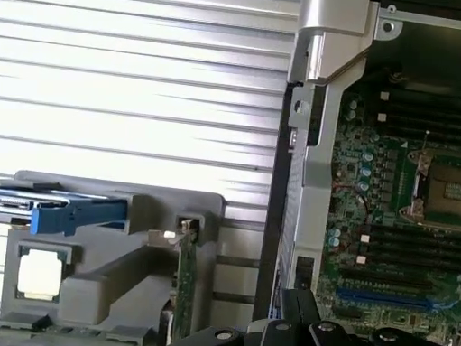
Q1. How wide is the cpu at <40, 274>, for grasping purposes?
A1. 4.2 cm.

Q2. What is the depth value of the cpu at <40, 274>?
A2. 34.8 cm.

